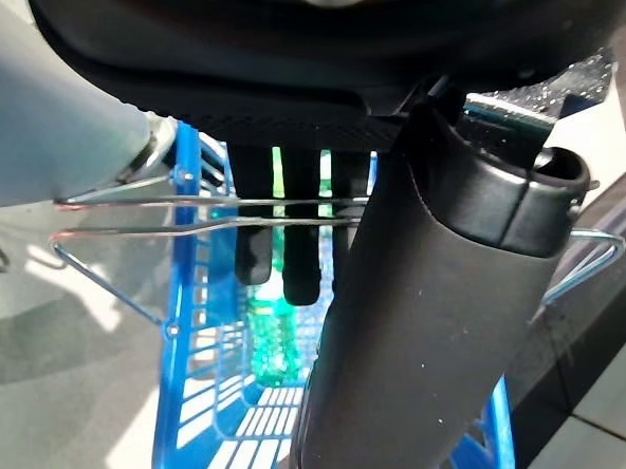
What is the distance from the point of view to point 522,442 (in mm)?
696

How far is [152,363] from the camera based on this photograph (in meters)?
0.587

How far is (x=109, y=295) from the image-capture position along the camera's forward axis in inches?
22.20

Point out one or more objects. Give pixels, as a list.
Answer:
- basket (188, 402)

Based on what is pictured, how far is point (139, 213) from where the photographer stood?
57.9 cm

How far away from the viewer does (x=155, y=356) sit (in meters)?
0.589
